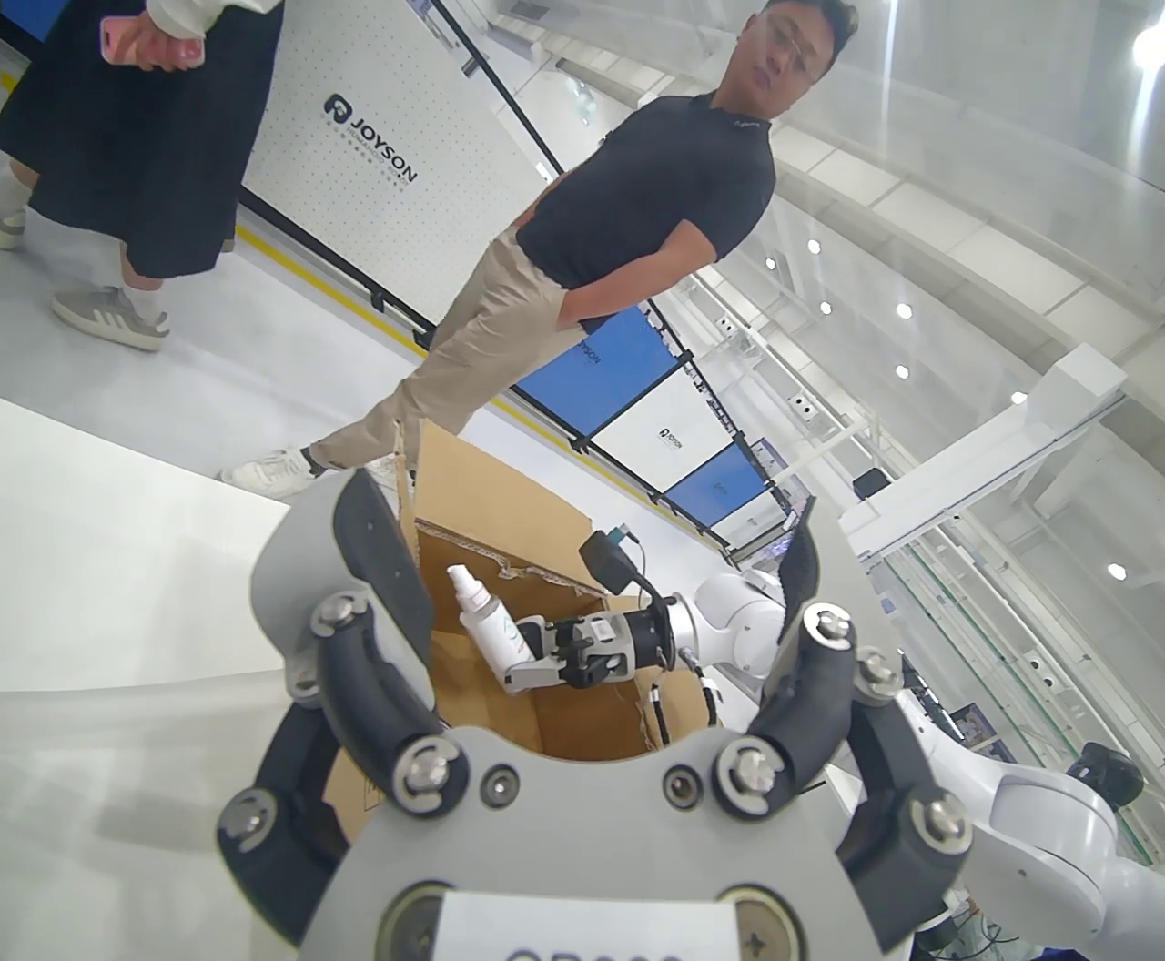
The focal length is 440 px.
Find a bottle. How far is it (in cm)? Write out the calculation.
Position in the image: (487, 620)
Endpoints: (467, 631), (504, 607)
Apparent size = √((504 - 467)² + (631 - 607)²) = 44 px
Actual size ≈ 3.9 cm
Depth = focal length · actual size / apparent size = 440 · 3.9 / 44 = 39.0 cm
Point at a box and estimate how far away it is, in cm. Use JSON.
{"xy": [491, 519], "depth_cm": 46.6}
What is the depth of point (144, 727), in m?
0.274
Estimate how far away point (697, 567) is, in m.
4.504
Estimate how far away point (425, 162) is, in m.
1.796
